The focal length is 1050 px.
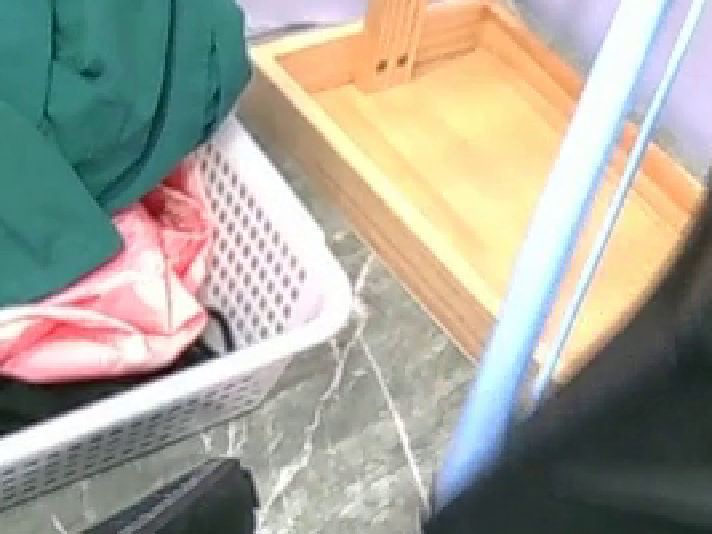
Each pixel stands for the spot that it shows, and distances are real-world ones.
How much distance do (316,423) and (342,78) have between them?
32.1 cm

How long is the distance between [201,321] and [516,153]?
1.046 ft

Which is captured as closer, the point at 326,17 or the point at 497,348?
the point at 497,348

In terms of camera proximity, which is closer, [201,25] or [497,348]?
[497,348]

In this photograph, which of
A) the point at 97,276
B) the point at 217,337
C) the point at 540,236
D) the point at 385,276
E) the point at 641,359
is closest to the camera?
the point at 641,359

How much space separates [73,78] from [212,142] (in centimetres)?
9.2

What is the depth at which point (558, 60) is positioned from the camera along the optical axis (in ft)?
2.819

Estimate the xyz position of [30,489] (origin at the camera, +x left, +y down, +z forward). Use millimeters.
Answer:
(166, 116, 564)

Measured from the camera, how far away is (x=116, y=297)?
23.67 inches

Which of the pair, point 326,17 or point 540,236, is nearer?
point 540,236

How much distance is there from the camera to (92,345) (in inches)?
22.36

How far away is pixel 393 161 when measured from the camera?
31.74 inches

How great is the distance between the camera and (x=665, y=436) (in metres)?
0.214

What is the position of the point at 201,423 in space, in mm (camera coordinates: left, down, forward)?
(85, 89, 607)

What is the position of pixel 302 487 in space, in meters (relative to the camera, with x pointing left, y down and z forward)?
(0.030, 0.127, 0.606)

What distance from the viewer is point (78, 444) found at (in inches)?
20.90

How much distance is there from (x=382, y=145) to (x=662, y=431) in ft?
2.024

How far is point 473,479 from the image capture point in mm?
234

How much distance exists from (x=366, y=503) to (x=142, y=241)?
0.647 ft

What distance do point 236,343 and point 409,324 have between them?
0.384 ft

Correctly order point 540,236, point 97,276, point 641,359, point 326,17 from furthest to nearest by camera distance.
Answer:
point 326,17 > point 97,276 > point 540,236 > point 641,359

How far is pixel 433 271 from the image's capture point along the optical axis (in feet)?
2.280

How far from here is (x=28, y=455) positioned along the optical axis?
0.484m
